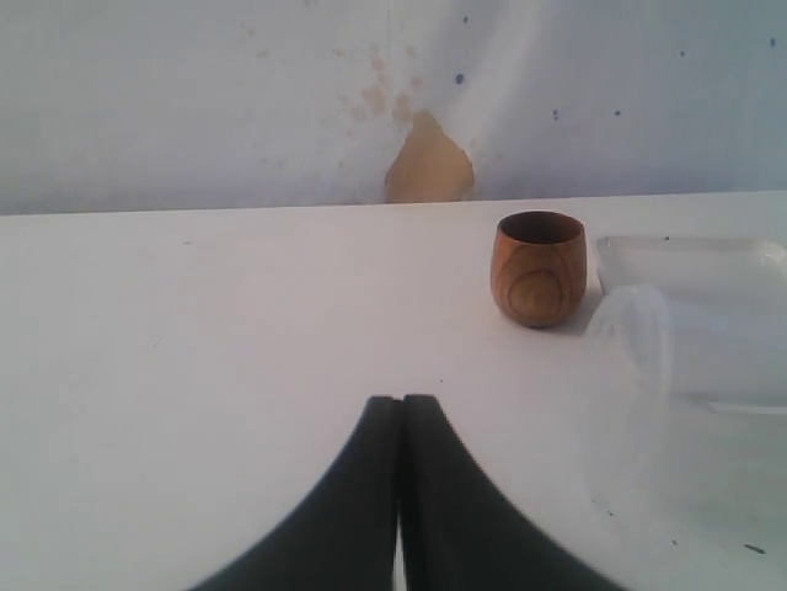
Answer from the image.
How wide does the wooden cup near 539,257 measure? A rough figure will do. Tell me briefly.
The wooden cup near 539,257: about 61 mm.

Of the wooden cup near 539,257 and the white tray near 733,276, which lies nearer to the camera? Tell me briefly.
I'd say the wooden cup.

